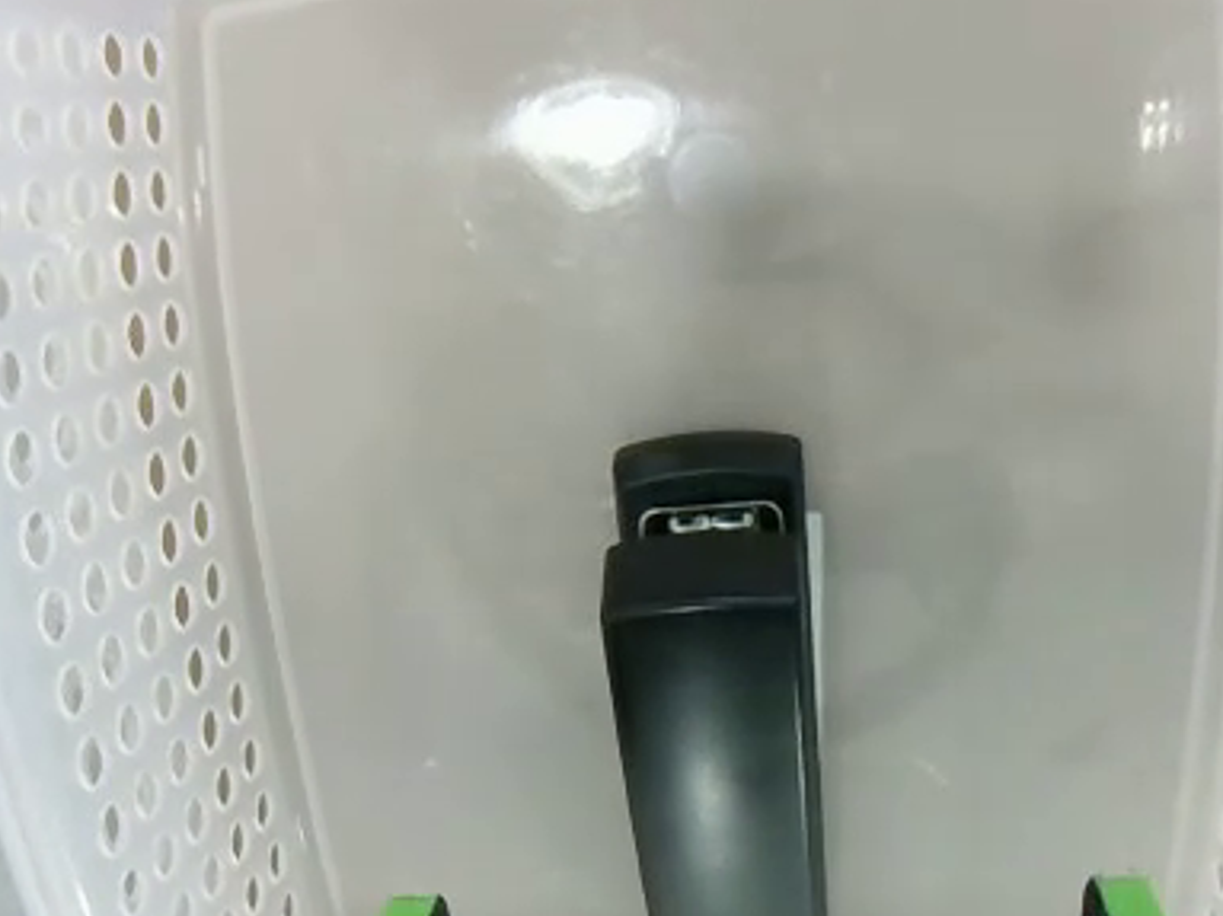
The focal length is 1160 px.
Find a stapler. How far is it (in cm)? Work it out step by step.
Position in the image: (723, 758)
Endpoints: (620, 766), (817, 752)
Apparent size = √((817 - 620)² + (766 - 752)²) = 197 px
Real size ≈ 2.9 cm
Distance = focal length · real size / apparent size = 1160 · 2.9 / 197 = 17.1 cm
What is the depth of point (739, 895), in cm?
18.1
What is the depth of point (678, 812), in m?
0.173
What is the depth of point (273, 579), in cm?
20.8
